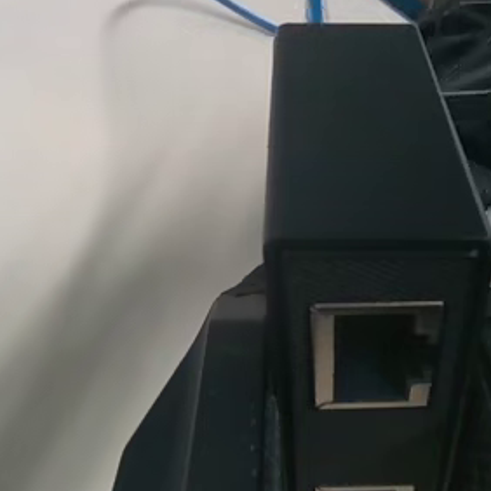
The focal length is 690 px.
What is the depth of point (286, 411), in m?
0.073
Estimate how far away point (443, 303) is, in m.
0.066
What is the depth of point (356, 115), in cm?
7.9
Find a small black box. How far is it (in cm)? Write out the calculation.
Position in the image: (380, 249)
Edges: (269, 298), (484, 298)
Size in pixels = 484 − 269 = 215 px
True size ≈ 2.1 cm
Distance = focal length × true size ÷ size in pixels = 690 × 2.1 ÷ 215 = 6.7 cm
